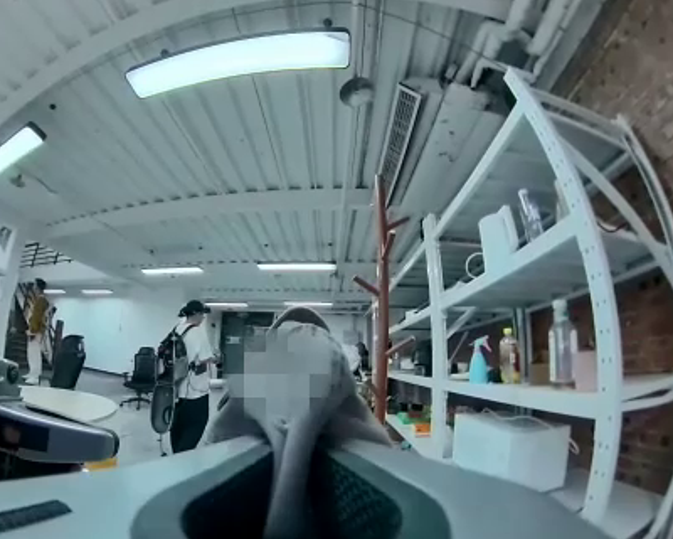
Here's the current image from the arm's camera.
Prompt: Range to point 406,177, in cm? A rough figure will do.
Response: 222 cm.

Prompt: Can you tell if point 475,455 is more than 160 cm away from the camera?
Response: No.

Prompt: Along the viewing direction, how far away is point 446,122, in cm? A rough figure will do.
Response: 156 cm.

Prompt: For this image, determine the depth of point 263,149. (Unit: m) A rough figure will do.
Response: 2.19 m.

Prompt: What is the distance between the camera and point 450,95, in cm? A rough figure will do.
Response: 136 cm.

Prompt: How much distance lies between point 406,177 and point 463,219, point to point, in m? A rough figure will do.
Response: 1.02 m.

